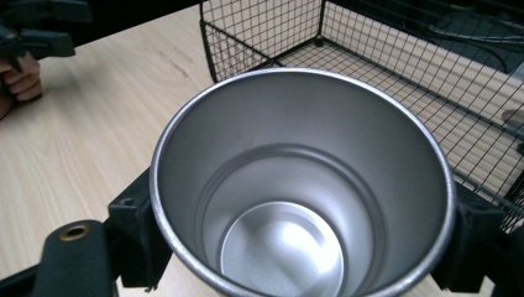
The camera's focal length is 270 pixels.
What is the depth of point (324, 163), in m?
0.102
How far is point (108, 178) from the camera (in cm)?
28.3
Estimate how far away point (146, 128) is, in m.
0.328
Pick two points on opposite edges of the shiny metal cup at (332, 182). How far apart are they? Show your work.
Actual span: about 7.0 cm
Endpoints: (151, 182), (452, 182)
Apparent span = 452 - 151 = 301 px
